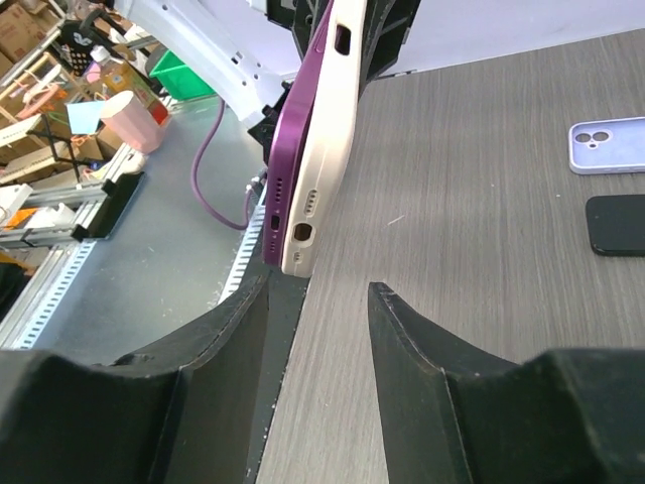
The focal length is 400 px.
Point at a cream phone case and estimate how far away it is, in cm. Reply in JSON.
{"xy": [330, 136], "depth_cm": 10.2}
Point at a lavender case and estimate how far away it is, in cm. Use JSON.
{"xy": [292, 126], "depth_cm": 10.3}
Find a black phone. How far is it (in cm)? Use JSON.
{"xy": [615, 216], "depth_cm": 39.9}
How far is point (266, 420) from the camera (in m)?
0.42
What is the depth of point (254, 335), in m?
0.12
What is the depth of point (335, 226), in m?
0.54
